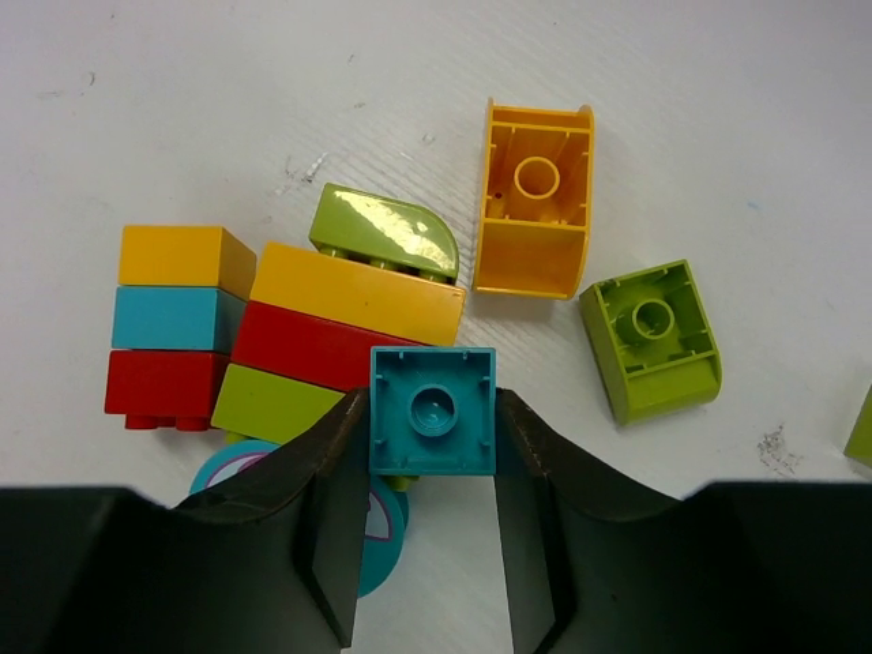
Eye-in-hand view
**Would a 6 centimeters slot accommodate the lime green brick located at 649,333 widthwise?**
Yes

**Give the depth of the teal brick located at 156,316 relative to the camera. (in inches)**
Approximately 6.2 inches

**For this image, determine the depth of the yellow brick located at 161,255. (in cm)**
Approximately 16.1 centimeters

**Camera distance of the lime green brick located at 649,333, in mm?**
Approximately 172 millimeters

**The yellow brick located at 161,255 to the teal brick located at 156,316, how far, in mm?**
Approximately 19 millimeters

